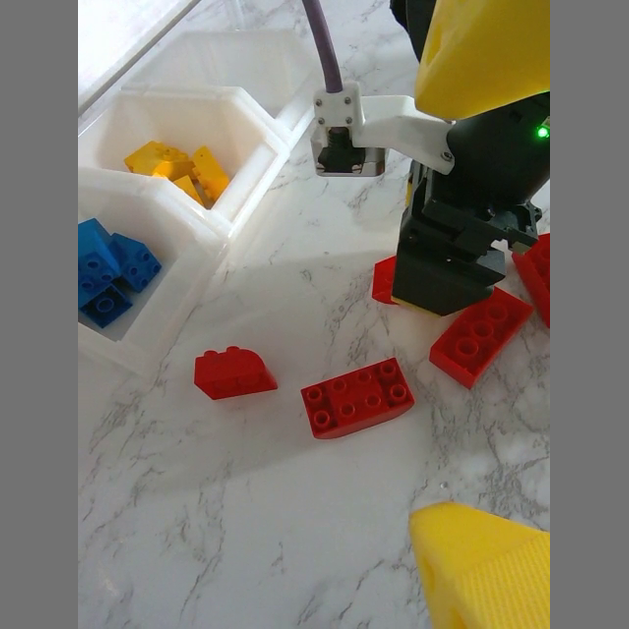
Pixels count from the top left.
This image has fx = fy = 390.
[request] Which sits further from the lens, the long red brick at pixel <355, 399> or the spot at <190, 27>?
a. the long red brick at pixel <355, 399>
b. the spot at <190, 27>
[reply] b
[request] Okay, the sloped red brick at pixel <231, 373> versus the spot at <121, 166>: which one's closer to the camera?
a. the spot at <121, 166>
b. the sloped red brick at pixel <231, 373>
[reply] b
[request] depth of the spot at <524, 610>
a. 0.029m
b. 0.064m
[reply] b
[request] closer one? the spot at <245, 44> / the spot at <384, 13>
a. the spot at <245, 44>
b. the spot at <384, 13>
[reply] a
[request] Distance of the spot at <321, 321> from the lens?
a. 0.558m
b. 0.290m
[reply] b
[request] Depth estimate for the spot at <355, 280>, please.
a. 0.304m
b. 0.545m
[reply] a
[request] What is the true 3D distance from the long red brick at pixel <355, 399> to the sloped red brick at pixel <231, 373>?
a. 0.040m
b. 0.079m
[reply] b
